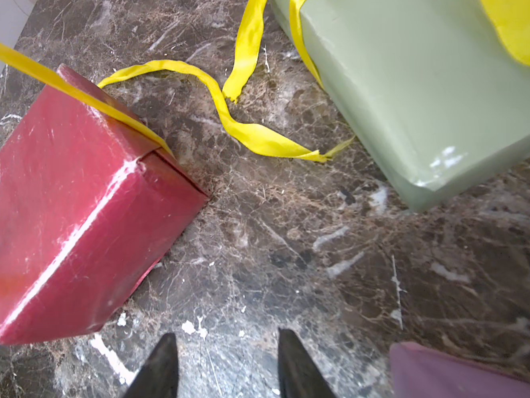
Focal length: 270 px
Q: Tell me if the fingertips are on the left or right side of the yellow ribbon at (269, 144) as seen in the image.
A: left
Q: Lateral alignment with the olive green box at (448, 111): which direction should the gripper move?
A: right
Q: From where the camera sits, is the olive green box at (448, 111) closer or farther than the yellow ribbon at (269, 144)?
A: closer
